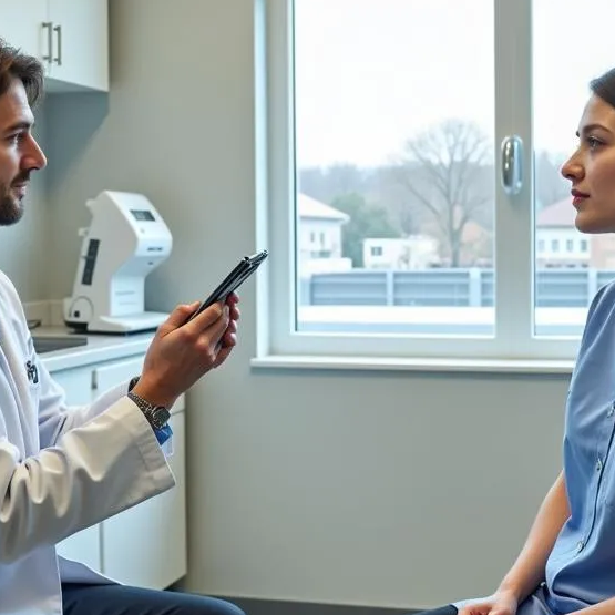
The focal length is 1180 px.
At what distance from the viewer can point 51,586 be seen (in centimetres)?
151

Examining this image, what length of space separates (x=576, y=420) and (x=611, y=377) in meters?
0.08

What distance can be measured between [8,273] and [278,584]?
119 cm

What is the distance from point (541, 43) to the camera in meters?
3.37

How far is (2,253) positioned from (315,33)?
113cm

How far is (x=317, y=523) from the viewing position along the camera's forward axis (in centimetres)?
340

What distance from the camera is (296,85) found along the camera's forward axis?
359 centimetres

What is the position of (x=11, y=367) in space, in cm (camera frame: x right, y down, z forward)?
(-40, 8, 162)

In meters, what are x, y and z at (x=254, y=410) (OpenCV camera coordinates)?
(-0.15, 0.30, 3.45)

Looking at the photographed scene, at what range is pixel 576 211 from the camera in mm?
1591

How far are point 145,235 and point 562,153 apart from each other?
121 centimetres

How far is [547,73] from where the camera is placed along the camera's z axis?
337cm

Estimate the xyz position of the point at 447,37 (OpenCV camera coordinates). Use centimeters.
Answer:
(41, -79, 344)

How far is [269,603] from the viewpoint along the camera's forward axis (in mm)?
3437

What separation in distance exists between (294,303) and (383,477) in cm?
61

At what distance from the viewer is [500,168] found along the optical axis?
3396mm

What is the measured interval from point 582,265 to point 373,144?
707 mm

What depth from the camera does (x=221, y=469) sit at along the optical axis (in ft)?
11.4
